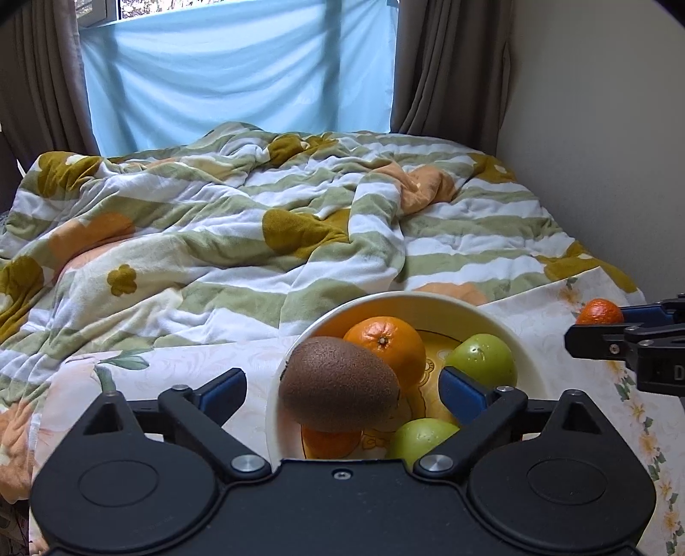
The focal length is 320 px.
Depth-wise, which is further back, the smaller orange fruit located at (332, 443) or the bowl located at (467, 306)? The bowl
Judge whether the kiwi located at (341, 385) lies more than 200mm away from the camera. Nope
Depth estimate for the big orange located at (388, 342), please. 190mm
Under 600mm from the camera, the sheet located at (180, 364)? Yep
